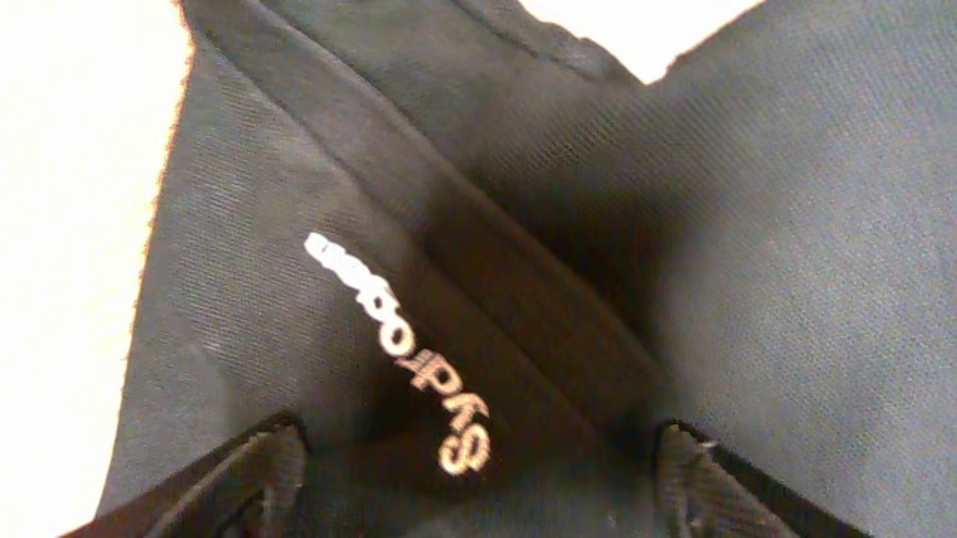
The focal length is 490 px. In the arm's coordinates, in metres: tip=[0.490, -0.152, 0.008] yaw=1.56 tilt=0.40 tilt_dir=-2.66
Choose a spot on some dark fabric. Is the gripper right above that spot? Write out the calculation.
Dark fabric: at (703, 217)
Going straight down, the gripper lands at: (485, 421)
Offset right in the image ≈ 0.043 m
Offset up in the image ≈ 0.044 m
Image right, in the arm's axes = (cos(yaw), sin(yaw)) = (cos(1.56), sin(1.56)) = (0.011, 1.000)
Image up, in the arm's axes = (-sin(yaw), cos(yaw)) = (-1.000, 0.011)
Move = offset right × image right + offset up × image up = 0.043 × (0.011, 1.000) + 0.044 × (-1.000, 0.011) = (-0.044, 0.043) m
Target = tip + move = (0.490, -0.152) + (-0.044, 0.043) = (0.446, -0.109) m
Distance to move = √((-0.044)² + 0.043²) = 0.062 m
Lined up (within 0.02 m)? 0.062 ≥ 0.02, so no
